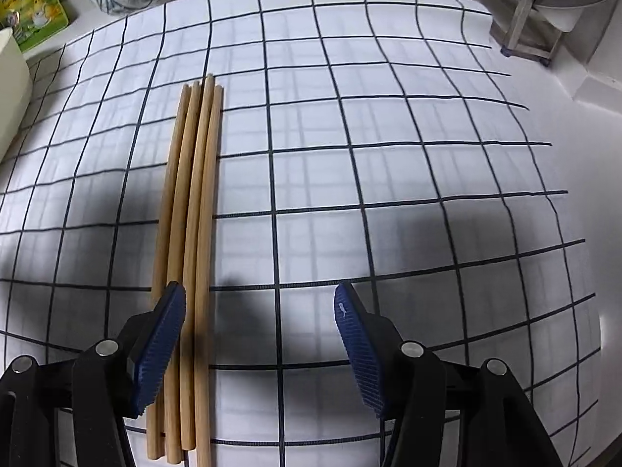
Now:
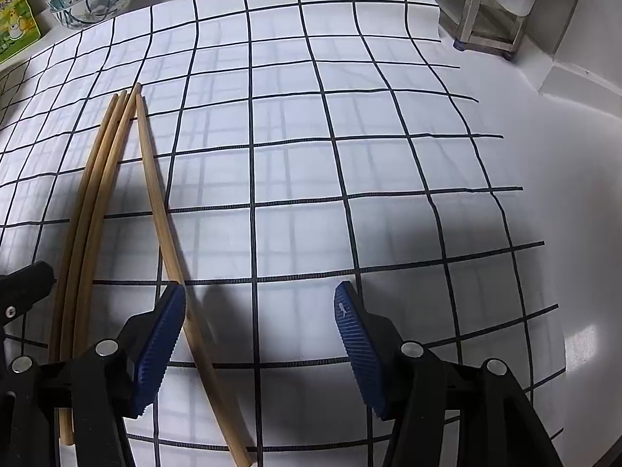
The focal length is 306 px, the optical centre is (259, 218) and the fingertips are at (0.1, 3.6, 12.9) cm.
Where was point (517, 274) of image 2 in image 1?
[522, 280]
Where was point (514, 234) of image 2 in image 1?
[523, 240]
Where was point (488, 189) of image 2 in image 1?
[498, 195]
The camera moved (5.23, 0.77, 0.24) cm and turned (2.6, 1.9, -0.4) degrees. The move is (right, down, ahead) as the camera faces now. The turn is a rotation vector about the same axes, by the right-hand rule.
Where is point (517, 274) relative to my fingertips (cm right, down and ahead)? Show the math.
In image 1: (522, 280)
Lens distortion: too large to triangulate
Depth: about 11.8 cm
Right of the camera: about 13.8 cm
Down from the camera: about 3.0 cm
Offset = (right, down, depth) - fingertips = (13.8, 3.0, 11.8) - (0.1, 3.6, 12.9) = (13.7, -0.6, -1.1) cm
If I closed now, would that point be between the fingertips? no
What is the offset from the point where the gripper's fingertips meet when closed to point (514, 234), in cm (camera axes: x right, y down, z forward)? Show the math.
In image 1: (523, 240)
Lens distortion: too large to triangulate
Depth: about 12.8 cm
Right of the camera: about 14.5 cm
Down from the camera: about 0.9 cm
Offset = (right, down, depth) - fingertips = (14.5, 0.9, 12.8) - (0.1, 3.6, 12.9) = (14.4, -2.7, -0.1) cm
If I closed now, would that point be between the fingertips? no
